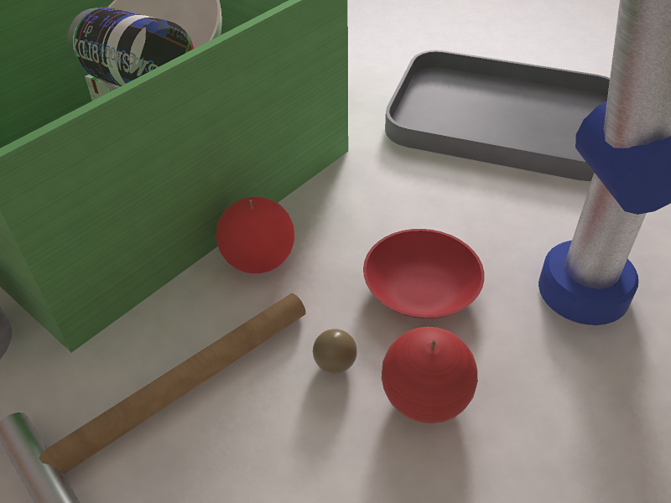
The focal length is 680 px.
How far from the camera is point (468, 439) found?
566mm

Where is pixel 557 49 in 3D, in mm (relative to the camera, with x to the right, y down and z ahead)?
(793, -724, 2431)

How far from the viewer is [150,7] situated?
29.53 inches

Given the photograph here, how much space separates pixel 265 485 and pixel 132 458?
4.48 inches

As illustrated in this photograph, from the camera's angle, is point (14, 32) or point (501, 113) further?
point (501, 113)

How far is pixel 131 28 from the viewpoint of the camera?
1.971 feet

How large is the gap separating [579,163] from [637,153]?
0.275m

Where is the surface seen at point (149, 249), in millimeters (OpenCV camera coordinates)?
(-178, -2, 651)

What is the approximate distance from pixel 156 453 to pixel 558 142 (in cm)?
59.1

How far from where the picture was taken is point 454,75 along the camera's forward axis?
955 mm

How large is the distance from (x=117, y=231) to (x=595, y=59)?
2182 mm

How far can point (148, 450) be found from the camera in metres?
0.564

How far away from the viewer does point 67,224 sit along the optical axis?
1.841 feet

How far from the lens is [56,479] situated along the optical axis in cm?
52.2

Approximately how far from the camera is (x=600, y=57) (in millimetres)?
2385

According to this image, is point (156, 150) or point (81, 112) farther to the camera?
point (156, 150)
